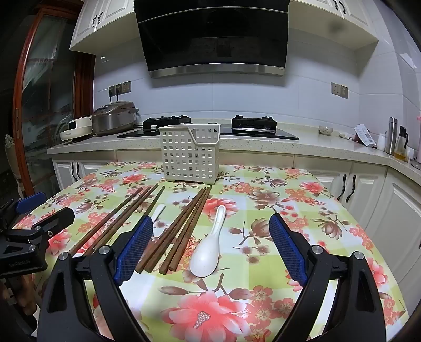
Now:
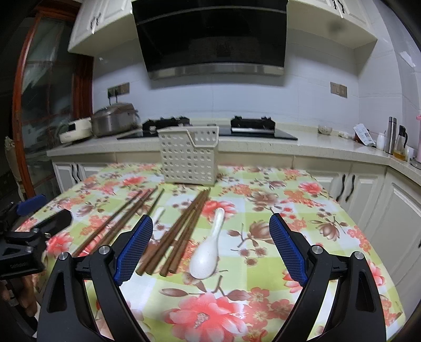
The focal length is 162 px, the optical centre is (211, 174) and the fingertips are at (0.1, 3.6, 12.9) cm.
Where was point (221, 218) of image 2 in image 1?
[222, 215]
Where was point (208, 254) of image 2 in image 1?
[209, 251]
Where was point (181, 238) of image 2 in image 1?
[182, 235]
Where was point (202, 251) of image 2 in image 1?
[203, 248]
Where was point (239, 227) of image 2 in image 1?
[241, 225]
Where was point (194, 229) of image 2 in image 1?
[195, 226]
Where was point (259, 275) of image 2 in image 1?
[262, 273]
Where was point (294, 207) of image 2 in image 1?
[295, 205]
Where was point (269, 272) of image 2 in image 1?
[271, 270]
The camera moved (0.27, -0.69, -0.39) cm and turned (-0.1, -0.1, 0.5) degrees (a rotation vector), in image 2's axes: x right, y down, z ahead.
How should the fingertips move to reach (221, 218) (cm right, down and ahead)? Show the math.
Same point in image 1: (222, 215)
Lens distortion: small
Corrected for the turn = (222, 215) rotated by (0.1, 0.1, -0.5) degrees = (223, 215)
Disparity in y = 215 − 218 = -3 px, too small to triangulate
Depth by eye ≈ 28.5 cm
Right of the camera ≈ 1.8 cm
Down from the camera ≈ 8.0 cm
Offset = (right, down, depth) − fingertips = (1.8, 8.0, 28.5) − (0.1, 3.6, 12.9) = (1.7, 4.4, 15.6) cm
Would the fingertips close on that exact spot? no
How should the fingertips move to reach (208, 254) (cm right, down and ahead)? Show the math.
Same point in image 1: (209, 251)
Lens distortion: small
Corrected for the turn = (209, 251) rotated by (0.1, 0.1, -0.5) degrees = (210, 251)
Disparity in y = 251 − 254 = -3 px, too small to triangulate
Depth by eye ≈ 19.6 cm
Right of the camera ≈ -0.5 cm
Down from the camera ≈ 10.6 cm
Offset = (right, down, depth) − fingertips = (-0.5, 10.6, 19.6) − (0.1, 3.6, 12.9) = (-0.6, 7.0, 6.7) cm
Would the fingertips close on that exact spot? no
